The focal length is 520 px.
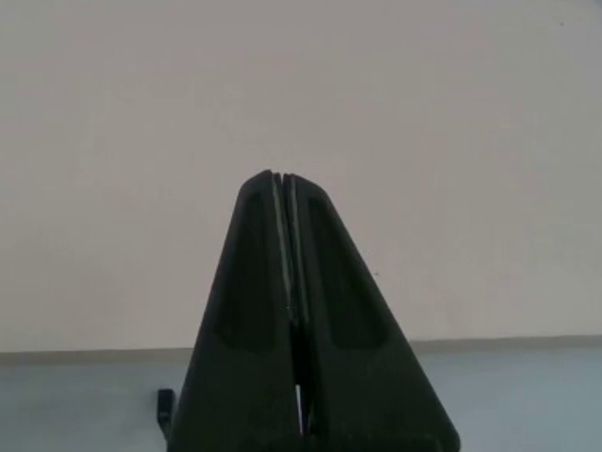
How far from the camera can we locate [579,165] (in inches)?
17.67

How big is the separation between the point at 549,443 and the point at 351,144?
34.5 centimetres

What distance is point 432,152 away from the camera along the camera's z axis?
17.85 inches

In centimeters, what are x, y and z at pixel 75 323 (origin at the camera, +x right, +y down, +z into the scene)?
(-15.1, 6.5, 33.4)

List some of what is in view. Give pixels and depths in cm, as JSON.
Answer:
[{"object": "counter", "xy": [212, 127], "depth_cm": 46.3}]

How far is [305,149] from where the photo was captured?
450 mm

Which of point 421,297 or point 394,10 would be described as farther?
point 394,10

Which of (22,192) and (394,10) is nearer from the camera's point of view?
(22,192)

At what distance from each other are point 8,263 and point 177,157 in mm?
158

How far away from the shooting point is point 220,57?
534 millimetres

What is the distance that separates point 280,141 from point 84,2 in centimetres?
35.1

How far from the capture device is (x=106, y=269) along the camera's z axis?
361 millimetres

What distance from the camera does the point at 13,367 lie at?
0.328 meters

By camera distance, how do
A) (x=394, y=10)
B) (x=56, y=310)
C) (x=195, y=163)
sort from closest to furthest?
(x=56, y=310) → (x=195, y=163) → (x=394, y=10)

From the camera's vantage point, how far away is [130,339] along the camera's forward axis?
1.083 feet

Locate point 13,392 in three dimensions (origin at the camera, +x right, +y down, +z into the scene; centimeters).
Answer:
(-20.8, 12.1, 35.7)

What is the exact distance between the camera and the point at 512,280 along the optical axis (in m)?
0.374

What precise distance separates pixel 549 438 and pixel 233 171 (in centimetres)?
38.5
